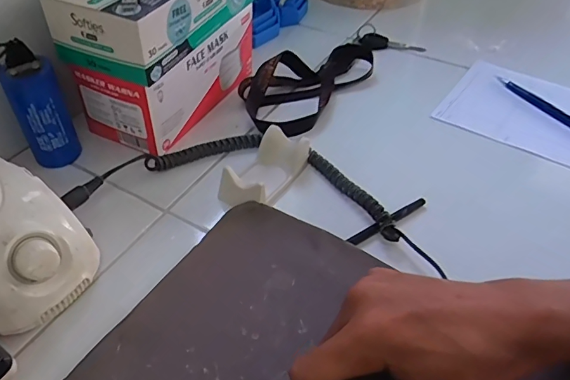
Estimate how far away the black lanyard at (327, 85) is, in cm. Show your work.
Endpoints: (256, 128), (386, 37)
True size ≈ 19.3 cm
Size in the image = √((386 − 256)² + (128 − 37)²) = 159 px
Focal length ≈ 450 px
Distance from the camera = focal length × true size ÷ size in the image = 450 × 19.3 ÷ 159 = 54.6 cm
